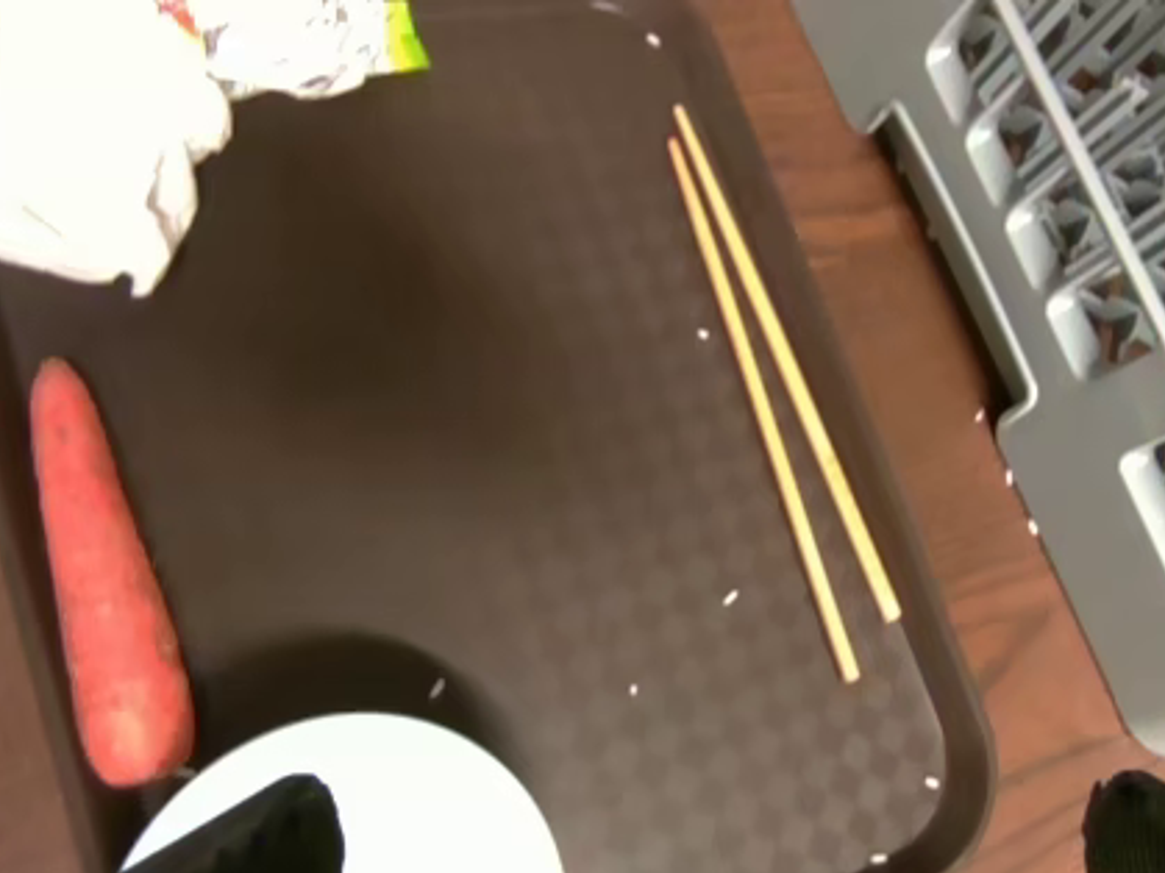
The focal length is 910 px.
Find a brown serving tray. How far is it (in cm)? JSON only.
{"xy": [437, 443], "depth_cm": 33.1}
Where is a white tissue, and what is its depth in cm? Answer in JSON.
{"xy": [95, 107], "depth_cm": 29.5}
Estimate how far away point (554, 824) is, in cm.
31.3
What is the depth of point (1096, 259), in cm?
35.0
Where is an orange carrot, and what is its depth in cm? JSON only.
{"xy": [129, 676], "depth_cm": 26.0}
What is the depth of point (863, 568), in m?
0.375
